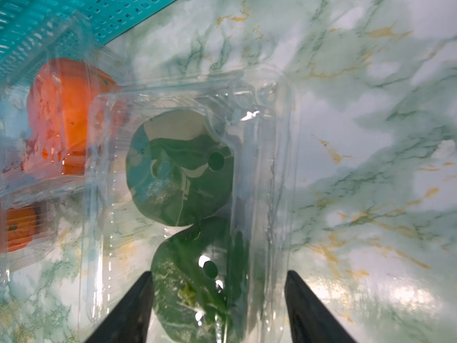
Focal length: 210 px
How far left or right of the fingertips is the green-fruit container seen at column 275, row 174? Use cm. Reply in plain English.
My estimate is 4.4 centimetres right.
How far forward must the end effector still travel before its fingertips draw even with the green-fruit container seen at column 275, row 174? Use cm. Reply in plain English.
7.3 centimetres from the fingertips.
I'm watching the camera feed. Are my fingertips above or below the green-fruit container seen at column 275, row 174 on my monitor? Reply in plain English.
The fingertips appear below the green-fruit container seen at column 275, row 174 in the image.
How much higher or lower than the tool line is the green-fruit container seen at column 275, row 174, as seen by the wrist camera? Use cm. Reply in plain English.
Should be 1.2 centimetres up.
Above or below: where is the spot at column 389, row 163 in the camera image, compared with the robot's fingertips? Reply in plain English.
In the camera image, the spot at column 389, row 163 is above the robot's fingertips.
